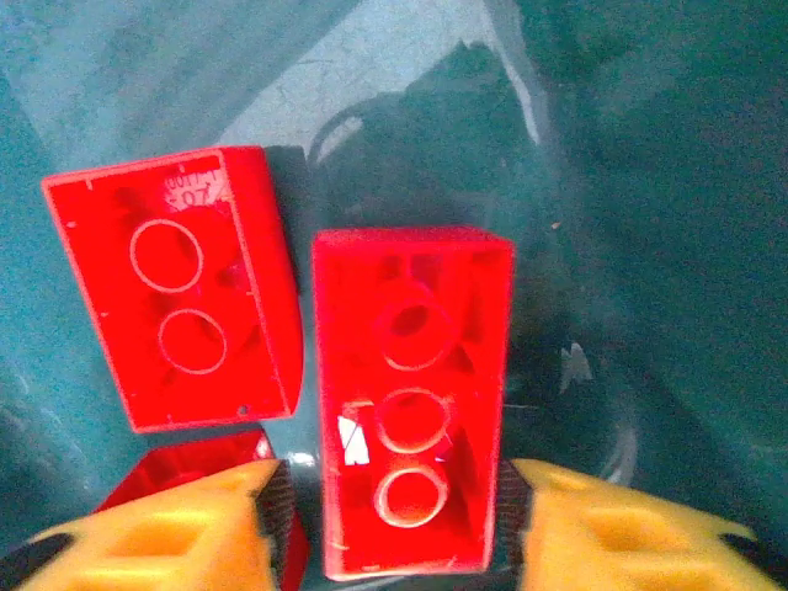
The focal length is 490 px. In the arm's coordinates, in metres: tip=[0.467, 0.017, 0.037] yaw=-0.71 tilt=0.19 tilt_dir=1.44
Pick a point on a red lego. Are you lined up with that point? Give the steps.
Red lego: at (413, 406)
Spot straight below the gripper: (397, 483)
Gap right in the picture: about 0.003 m
Gap up in the picture: about 0.017 m
Picture right, in the arm's axes = (cos(yaw), sin(yaw)) = (cos(-0.71), sin(-0.71)) = (0.758, -0.652)
Picture up, in the arm's axes = (-sin(yaw), cos(yaw)) = (0.652, 0.758)
Move = gap right * picture right + gap up * picture up = 0.003 * (0.758, -0.652) + 0.017 * (0.652, 0.758) = (0.013, 0.011) m
New position = tip + move = (0.467, 0.017) + (0.013, 0.011) = (0.480, 0.028) m
Length of the move = sqrt(0.013^2 + 0.011^2) = 0.017 m
Lined up (within 0.02 m)? 0.017 < 0.02, so yes
